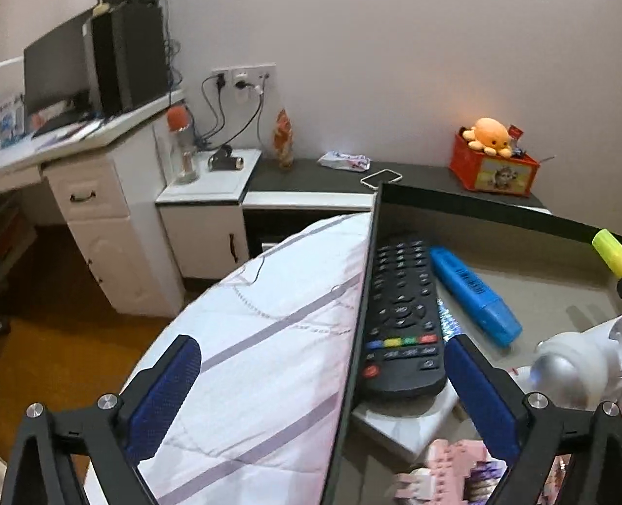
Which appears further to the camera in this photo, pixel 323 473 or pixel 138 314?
pixel 138 314

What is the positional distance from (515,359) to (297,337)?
15.2cm

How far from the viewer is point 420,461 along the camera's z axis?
4.22 inches

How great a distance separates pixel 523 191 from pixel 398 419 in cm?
124.7

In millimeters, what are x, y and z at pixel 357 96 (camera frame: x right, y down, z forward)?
(173, -594, 1024)

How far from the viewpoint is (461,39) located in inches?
32.58

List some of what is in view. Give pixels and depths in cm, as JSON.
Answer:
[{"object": "dark tray", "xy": [484, 208], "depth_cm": 21.6}, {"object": "white flat box", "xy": [404, 422], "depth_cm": 11.6}, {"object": "blue marker", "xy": [473, 295], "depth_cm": 18.7}, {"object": "remote control", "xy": [400, 316], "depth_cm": 15.6}]

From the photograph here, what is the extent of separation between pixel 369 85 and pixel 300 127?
1.048 ft

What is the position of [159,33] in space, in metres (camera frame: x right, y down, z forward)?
(-0.550, -0.781, 0.763)

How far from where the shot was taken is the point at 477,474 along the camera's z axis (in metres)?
0.092

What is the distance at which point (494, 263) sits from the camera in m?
0.229

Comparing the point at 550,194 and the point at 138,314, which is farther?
the point at 550,194

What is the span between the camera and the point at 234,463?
12.2 cm

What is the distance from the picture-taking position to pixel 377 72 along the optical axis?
958mm

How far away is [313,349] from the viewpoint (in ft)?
0.589

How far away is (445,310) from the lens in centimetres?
18.0

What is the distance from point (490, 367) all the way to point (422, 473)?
0.201 ft

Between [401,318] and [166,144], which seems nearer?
[401,318]
